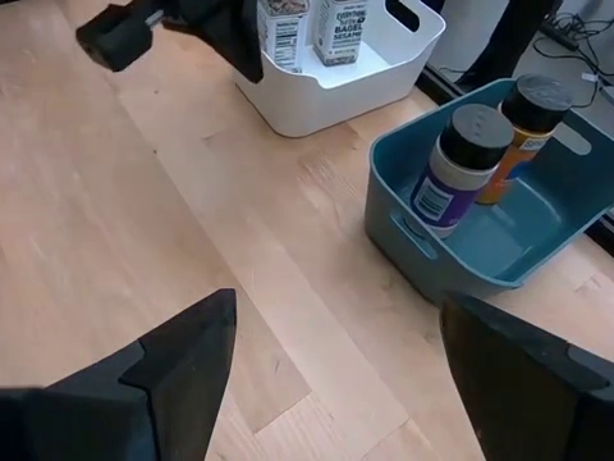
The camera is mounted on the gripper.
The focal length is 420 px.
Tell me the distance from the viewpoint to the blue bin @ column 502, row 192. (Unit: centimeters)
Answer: About 37.8 cm.
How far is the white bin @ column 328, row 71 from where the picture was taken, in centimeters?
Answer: About 47.7 cm.
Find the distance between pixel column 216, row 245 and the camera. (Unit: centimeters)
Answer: About 33.9 cm.
